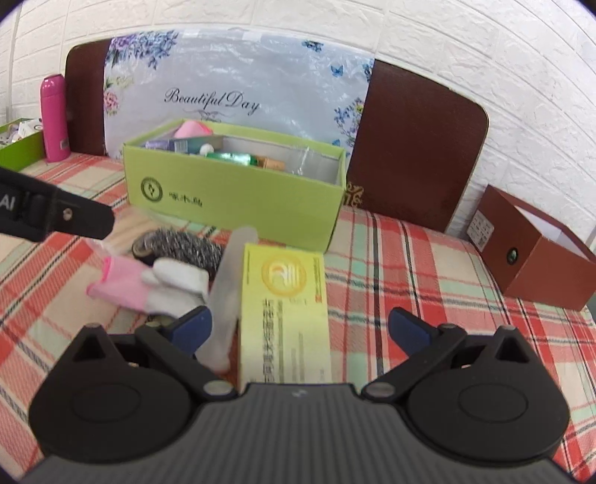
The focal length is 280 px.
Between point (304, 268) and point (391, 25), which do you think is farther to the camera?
point (391, 25)

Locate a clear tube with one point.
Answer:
(231,283)

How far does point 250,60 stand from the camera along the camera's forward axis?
350 mm

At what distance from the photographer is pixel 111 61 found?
348 millimetres

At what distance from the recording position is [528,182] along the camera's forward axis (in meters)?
0.401

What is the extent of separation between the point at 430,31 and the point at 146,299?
20.05 inches

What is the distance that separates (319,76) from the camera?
355mm

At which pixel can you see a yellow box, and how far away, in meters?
(285, 309), 0.199 meters

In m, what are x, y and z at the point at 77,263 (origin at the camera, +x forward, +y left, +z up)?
(0.232, 0.244, -0.024)

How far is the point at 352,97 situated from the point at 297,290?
0.308 m

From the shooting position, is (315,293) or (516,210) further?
(516,210)

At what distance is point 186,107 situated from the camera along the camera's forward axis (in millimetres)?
399

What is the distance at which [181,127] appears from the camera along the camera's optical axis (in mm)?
390

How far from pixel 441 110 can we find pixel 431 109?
0.64 inches

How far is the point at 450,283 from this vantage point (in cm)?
33.0

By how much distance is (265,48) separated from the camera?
13.33 inches

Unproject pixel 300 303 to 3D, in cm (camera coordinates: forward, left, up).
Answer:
(20.5, -0.1, -4.6)

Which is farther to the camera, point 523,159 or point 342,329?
point 523,159

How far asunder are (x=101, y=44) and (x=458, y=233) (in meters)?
0.817
